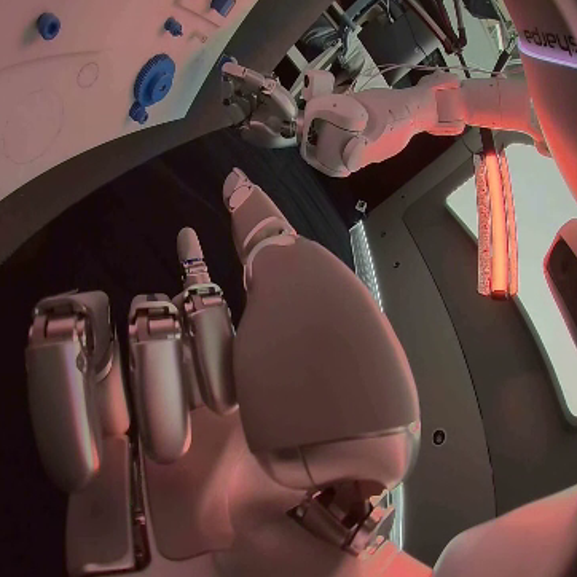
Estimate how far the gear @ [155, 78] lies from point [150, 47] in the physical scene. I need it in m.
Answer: around 0.034 m
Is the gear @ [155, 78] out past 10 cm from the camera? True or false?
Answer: true
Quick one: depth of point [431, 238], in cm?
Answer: around 190.5 cm
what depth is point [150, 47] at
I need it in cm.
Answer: around 13.8 cm
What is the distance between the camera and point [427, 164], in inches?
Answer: around 97.6 in
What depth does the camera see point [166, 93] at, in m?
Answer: around 0.200 m
